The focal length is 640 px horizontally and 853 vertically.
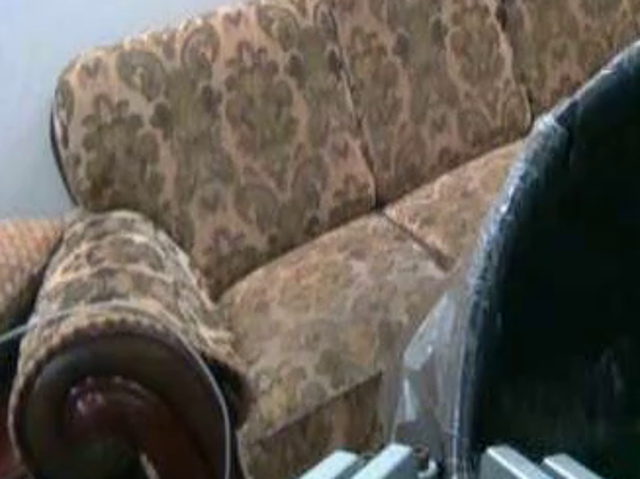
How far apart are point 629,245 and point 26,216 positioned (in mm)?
1900

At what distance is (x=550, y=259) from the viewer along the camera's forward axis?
11.13 inches

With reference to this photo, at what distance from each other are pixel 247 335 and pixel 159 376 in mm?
301

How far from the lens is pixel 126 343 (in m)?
1.172

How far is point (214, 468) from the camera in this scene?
1.235 meters

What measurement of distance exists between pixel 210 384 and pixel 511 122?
3.697ft

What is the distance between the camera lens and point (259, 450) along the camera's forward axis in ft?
4.015

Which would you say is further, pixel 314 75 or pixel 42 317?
pixel 314 75

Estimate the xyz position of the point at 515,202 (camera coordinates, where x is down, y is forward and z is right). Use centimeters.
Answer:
(-1.1, 23.9, 7.6)

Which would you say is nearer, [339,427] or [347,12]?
[339,427]

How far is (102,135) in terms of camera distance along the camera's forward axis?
165.2 centimetres

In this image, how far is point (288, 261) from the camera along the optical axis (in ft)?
5.532

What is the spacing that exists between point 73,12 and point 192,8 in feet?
1.050

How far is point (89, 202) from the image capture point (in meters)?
1.670

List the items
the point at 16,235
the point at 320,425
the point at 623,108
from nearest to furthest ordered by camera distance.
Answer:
1. the point at 623,108
2. the point at 320,425
3. the point at 16,235

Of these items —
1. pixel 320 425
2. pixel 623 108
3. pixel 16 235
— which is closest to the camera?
pixel 623 108

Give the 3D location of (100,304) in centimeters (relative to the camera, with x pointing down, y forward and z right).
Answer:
(8.7, 122.0, -39.3)

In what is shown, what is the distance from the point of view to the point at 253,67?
5.684ft

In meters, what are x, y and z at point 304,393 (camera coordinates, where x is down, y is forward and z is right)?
(0.221, 1.237, -0.026)

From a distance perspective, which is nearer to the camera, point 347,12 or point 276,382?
point 276,382

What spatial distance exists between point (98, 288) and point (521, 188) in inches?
45.19

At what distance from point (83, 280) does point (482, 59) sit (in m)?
1.191

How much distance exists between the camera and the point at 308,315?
140.3cm
